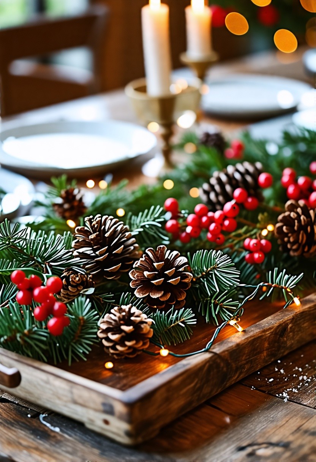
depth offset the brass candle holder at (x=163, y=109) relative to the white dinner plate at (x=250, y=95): -459 millimetres
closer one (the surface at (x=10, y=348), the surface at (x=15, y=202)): the surface at (x=10, y=348)
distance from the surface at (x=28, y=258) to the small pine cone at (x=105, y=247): 76 millimetres
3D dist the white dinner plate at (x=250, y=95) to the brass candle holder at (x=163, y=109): 496 millimetres
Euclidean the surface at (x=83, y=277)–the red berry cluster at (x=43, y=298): 59 millimetres
